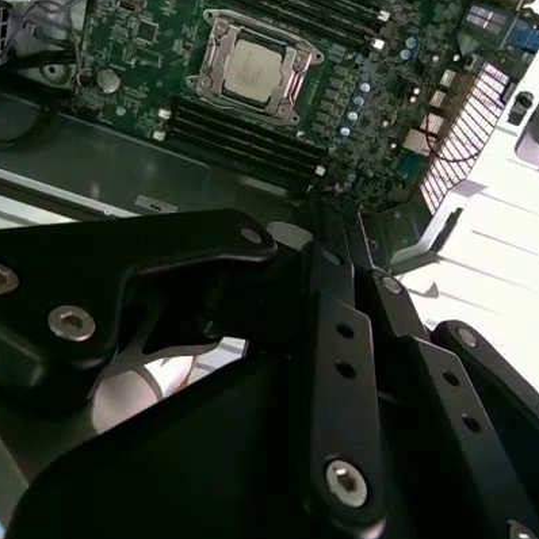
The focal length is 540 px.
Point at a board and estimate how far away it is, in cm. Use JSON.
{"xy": [305, 96], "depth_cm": 45.8}
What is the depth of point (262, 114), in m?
0.46
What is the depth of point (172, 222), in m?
0.11
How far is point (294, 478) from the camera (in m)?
0.06
